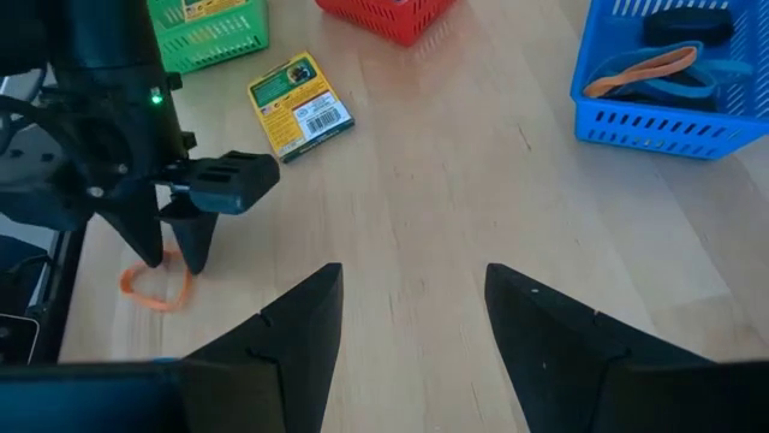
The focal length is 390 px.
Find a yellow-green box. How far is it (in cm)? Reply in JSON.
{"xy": [298, 102], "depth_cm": 35.4}
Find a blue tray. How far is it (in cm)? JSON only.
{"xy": [673, 72], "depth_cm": 26.6}
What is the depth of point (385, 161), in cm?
31.7
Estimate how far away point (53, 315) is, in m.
0.317
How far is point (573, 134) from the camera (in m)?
0.291
